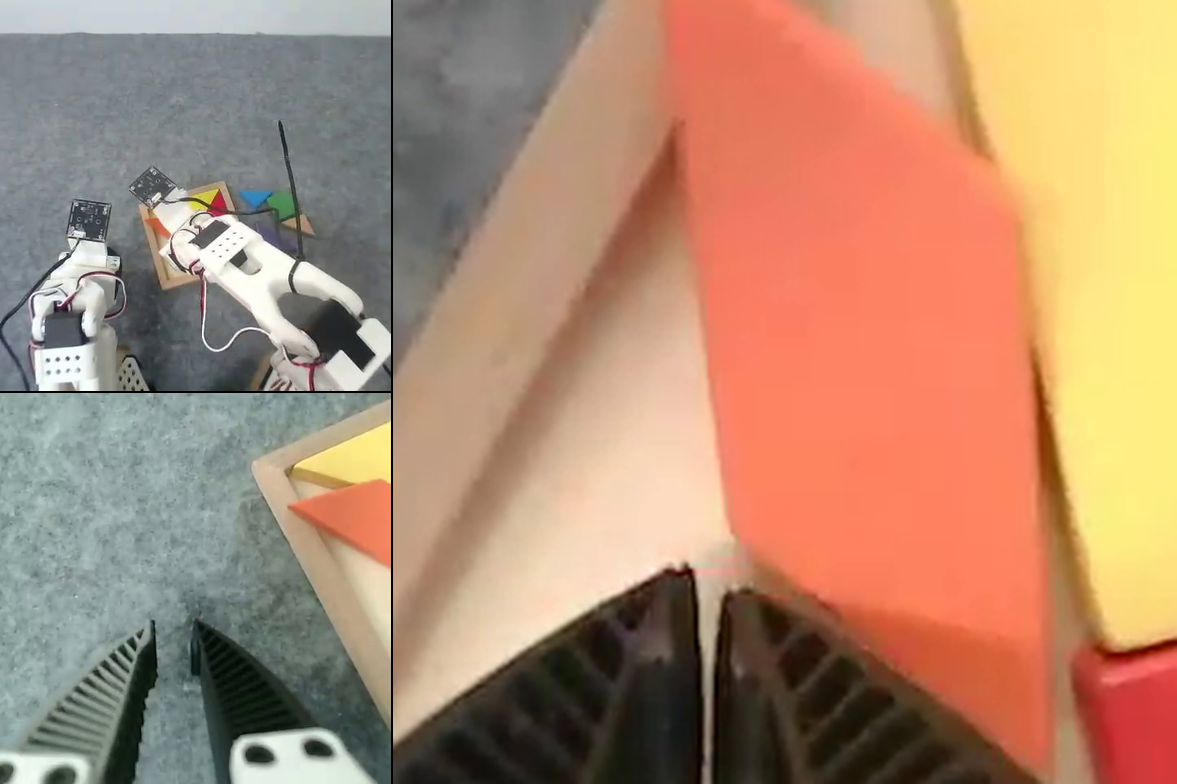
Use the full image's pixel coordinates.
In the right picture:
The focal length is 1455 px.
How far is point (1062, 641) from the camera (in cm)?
12.3
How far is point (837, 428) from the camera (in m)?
0.12
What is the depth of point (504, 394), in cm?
12.0
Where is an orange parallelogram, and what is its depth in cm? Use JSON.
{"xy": [857, 394], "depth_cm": 11.5}
